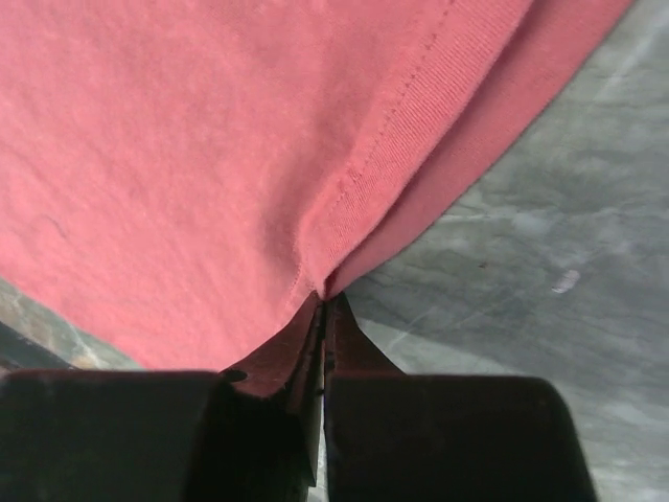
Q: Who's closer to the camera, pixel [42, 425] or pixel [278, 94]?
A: It looks like pixel [42, 425] is nearer.
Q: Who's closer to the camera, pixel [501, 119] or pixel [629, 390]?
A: It looks like pixel [501, 119] is nearer.
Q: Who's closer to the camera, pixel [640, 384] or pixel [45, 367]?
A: It looks like pixel [640, 384] is nearer.
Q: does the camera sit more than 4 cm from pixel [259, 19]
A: Yep.
